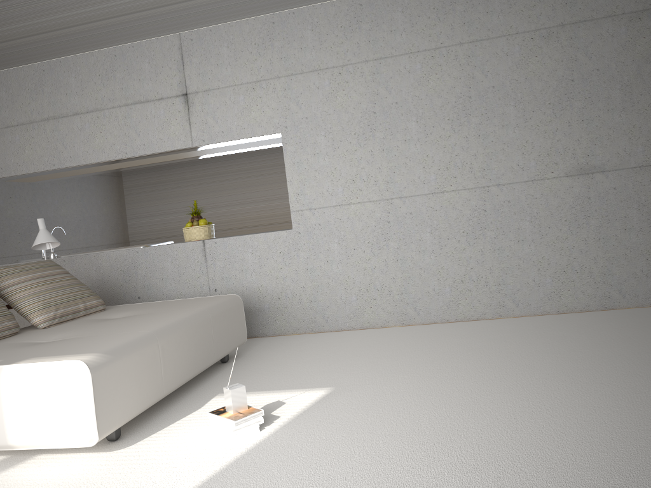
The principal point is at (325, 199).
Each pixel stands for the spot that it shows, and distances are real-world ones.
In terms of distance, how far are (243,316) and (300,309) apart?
729 mm

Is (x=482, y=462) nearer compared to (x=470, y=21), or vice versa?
(x=482, y=462)

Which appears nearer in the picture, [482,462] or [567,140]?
[482,462]

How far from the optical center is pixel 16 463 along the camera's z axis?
9.70ft

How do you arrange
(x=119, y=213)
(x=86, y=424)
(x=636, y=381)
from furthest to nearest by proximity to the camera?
(x=119, y=213) → (x=636, y=381) → (x=86, y=424)

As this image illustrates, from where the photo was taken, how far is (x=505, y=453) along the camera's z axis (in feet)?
7.80

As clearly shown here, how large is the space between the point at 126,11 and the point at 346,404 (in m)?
3.89

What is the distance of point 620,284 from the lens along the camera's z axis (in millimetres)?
4813

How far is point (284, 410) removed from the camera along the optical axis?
3.27m

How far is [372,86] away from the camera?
5.30 metres

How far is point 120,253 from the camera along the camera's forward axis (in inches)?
231

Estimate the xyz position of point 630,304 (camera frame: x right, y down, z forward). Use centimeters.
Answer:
(261, 90, 479)

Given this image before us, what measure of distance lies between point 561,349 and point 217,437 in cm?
234

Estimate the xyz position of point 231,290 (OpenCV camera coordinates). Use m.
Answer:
(-0.94, 0.91, 5.59)

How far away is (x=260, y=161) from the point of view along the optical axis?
32.3 ft

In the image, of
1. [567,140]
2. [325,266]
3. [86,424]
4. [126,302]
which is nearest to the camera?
[86,424]

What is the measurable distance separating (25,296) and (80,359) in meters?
1.73

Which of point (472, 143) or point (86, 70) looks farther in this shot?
point (86, 70)

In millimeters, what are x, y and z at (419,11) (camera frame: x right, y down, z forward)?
(874, -1741, 5202)

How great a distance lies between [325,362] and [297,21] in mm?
3211

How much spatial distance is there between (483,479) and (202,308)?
2623mm

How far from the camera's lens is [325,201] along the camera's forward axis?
5.39 meters

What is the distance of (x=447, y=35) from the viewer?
16.9ft
